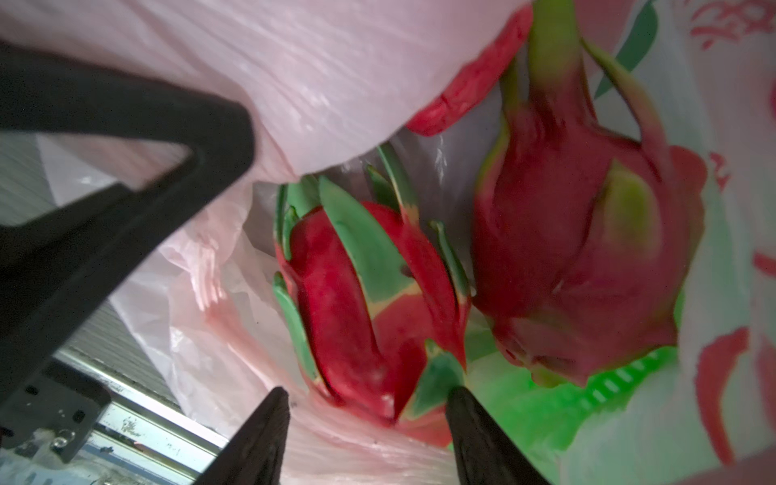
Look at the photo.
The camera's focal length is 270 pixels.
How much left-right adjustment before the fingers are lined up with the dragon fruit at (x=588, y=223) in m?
I'd say 0.069 metres right.
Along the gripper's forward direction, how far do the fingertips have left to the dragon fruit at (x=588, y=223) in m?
Something like 0.020 metres.
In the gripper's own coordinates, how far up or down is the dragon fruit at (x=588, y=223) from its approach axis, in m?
Move the gripper 0.054 metres up.
